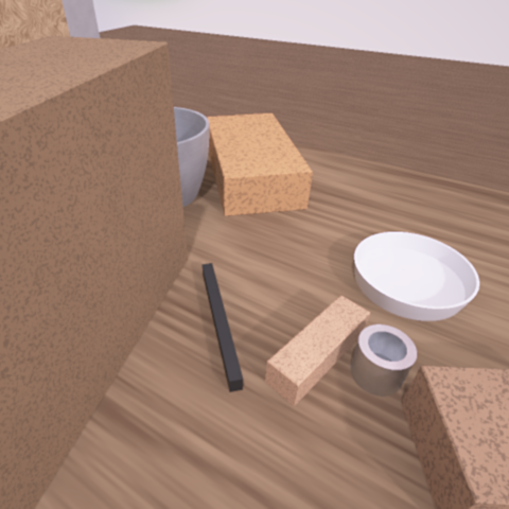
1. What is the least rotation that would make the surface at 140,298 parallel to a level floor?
90 deg
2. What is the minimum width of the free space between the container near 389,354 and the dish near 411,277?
3.7cm
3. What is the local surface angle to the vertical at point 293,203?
0 deg
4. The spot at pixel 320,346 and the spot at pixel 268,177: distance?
17.7cm
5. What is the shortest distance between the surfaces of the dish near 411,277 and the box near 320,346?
2.7cm
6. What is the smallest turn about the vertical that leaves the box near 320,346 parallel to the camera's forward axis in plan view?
41 deg
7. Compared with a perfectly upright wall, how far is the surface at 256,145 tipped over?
90 deg
